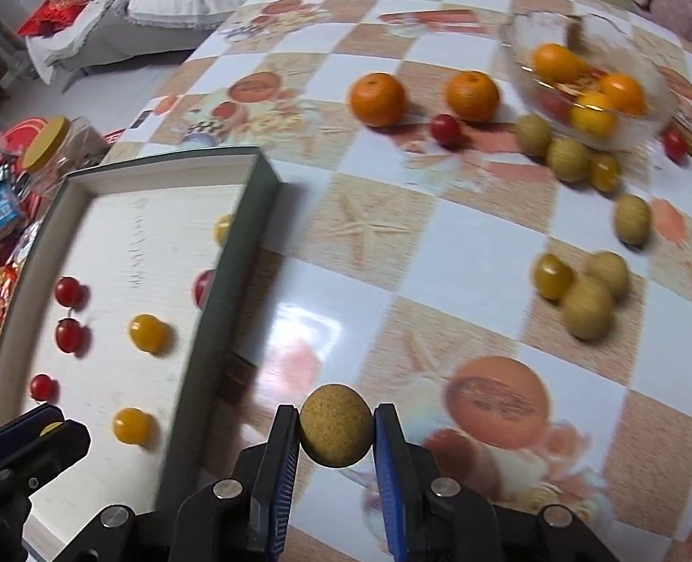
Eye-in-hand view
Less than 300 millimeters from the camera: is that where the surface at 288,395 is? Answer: Yes
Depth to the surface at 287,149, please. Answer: 250 millimeters
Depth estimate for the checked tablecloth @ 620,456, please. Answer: 132 millimeters
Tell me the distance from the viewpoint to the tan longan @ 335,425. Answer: 104 millimeters
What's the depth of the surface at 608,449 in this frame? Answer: 135 millimeters
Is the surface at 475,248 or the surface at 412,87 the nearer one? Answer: The surface at 475,248
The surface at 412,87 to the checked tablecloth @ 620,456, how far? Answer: 267 millimeters
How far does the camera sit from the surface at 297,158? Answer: 243 millimeters
